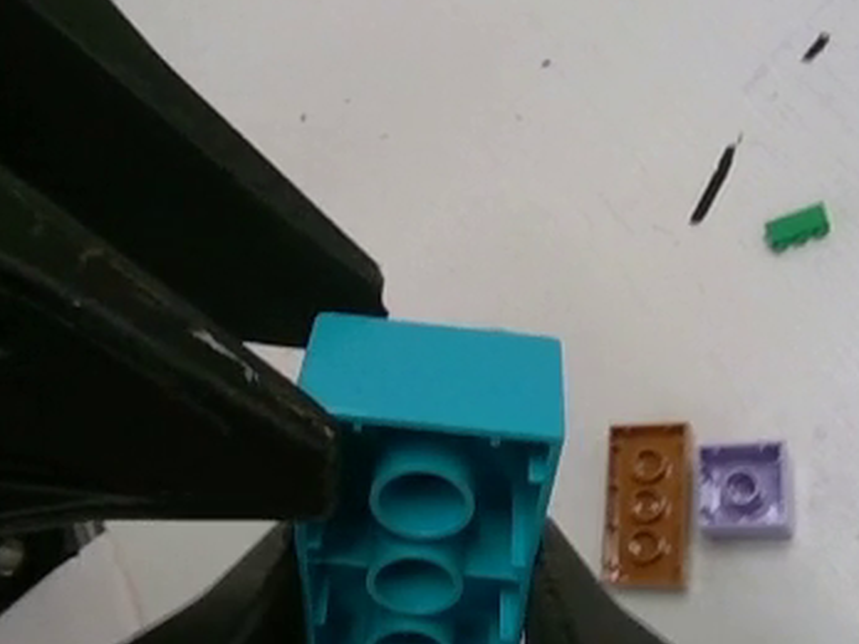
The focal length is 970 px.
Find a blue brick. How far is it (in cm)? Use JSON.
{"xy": [451, 414], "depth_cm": 11.2}
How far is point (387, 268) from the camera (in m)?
0.479
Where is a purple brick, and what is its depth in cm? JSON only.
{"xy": [743, 504], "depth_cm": 35.0}
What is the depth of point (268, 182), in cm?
11.9
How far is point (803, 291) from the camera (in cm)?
38.6
